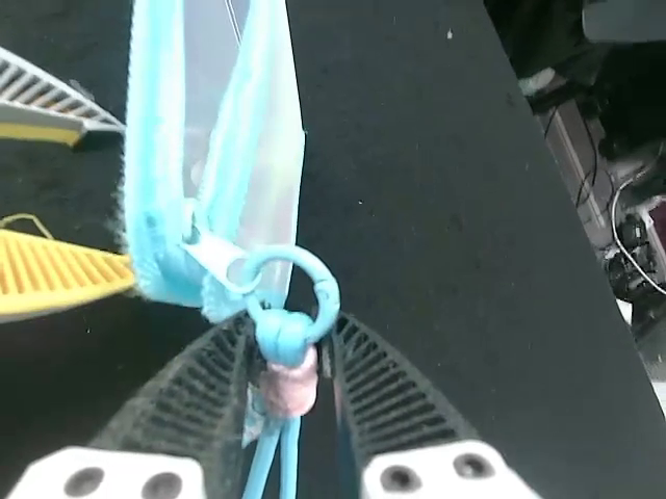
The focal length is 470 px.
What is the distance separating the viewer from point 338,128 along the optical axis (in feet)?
1.175

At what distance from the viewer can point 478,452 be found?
0.260ft

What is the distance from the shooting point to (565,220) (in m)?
0.434

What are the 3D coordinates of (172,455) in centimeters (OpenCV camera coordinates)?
(-2.6, 3.5, 7.9)

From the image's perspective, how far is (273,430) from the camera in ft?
0.453

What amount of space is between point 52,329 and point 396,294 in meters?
0.225

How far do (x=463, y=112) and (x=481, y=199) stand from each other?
0.077 meters

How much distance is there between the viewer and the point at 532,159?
0.429 metres

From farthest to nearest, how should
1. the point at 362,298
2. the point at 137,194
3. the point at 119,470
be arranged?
the point at 362,298 → the point at 137,194 → the point at 119,470

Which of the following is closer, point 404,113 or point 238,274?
point 238,274

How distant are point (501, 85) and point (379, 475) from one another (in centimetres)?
42.4

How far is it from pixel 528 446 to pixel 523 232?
0.175 m

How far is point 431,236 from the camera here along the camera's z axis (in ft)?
1.226

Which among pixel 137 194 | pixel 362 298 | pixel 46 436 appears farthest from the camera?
pixel 362 298

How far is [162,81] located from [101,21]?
25.8 centimetres

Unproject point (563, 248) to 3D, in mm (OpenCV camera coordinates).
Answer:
(213, 3, 426)

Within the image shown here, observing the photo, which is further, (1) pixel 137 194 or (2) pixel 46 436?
(2) pixel 46 436

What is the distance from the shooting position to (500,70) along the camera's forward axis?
1.417ft

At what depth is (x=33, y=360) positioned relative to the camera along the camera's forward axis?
0.864 ft

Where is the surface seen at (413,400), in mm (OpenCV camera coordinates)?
(17, 31, 95)

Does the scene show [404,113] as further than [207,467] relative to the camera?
Yes

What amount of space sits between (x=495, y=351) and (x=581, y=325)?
0.324 ft

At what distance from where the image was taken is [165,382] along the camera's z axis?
97 mm
